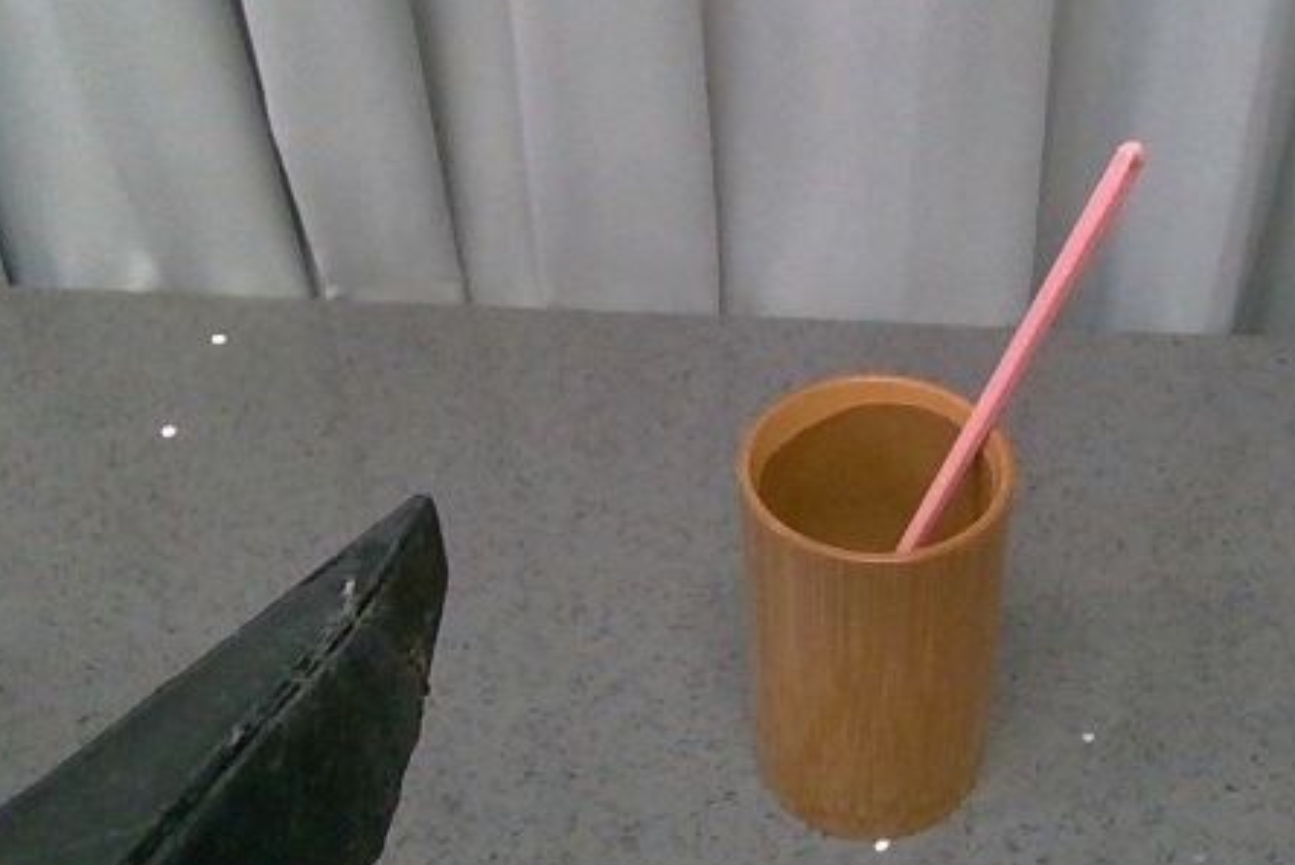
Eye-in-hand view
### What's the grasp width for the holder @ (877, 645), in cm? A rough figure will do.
7 cm

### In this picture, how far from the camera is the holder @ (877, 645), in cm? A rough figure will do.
33 cm

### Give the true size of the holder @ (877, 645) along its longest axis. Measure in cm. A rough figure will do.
15 cm

